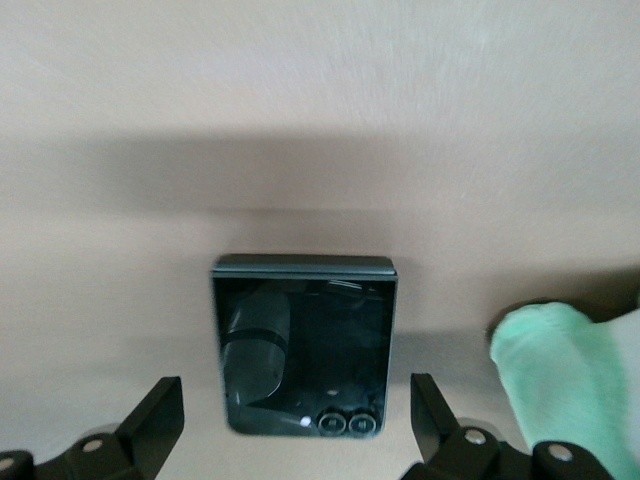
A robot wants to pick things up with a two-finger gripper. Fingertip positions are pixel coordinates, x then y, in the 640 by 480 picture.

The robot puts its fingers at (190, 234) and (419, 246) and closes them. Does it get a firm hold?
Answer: No

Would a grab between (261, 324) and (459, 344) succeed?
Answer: No

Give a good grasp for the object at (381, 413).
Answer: [[203, 348], [409, 352]]

